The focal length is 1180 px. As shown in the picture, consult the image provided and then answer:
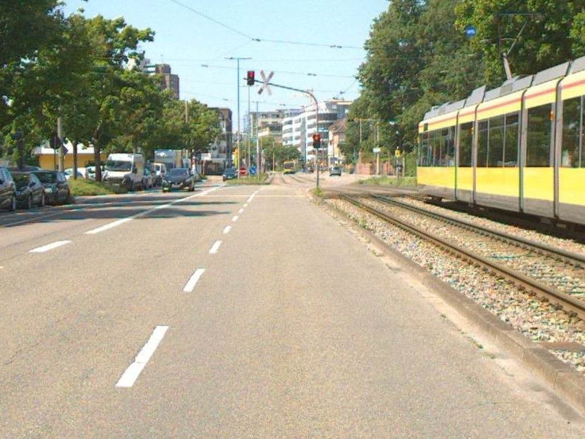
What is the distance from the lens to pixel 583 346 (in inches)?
379

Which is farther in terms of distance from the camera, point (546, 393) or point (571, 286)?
point (571, 286)

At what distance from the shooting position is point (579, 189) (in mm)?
21874

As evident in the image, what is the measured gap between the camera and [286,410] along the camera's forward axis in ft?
24.0

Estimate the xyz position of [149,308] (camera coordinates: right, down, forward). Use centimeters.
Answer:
(-150, 89, 1238)

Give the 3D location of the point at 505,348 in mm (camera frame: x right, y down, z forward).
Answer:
(1784, 1029, 9953)

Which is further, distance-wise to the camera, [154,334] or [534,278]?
[534,278]

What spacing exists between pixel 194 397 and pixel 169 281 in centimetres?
762

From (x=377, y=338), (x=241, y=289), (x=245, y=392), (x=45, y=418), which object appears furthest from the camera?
(x=241, y=289)

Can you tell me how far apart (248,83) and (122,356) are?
5499cm

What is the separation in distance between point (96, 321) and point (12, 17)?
34.3 metres

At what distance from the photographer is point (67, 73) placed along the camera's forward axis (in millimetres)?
55818

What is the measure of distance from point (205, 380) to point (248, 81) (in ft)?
183

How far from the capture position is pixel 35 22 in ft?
149

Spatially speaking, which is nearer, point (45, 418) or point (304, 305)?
point (45, 418)

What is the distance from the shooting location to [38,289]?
1428cm

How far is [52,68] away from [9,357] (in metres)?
47.2

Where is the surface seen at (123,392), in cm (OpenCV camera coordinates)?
(-113, 109, 787)

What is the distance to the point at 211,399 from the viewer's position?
7756mm

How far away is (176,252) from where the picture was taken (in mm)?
20099

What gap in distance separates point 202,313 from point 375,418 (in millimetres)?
5312

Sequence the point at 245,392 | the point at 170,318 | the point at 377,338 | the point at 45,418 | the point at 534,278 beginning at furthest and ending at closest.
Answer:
the point at 534,278
the point at 170,318
the point at 377,338
the point at 245,392
the point at 45,418

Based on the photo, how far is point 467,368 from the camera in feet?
29.1
